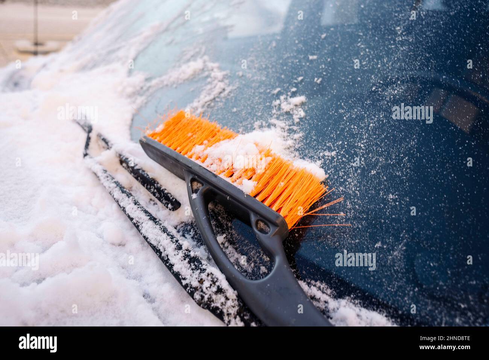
What distance is the snow brush from the camera at? Use a full sentence. Answer: The camera sees the snow brush at a depth of 35.0 centimetres.
Give the depth of the black plastic handle relative to the camera. Use a full sentence. Answer: The black plastic handle lies at roughly 31.2 centimetres from the camera.
Estimate how far from the lens the orange bristle is. Use a full sentence. Answer: The z-distance from the camera to the orange bristle is 38.2 centimetres.
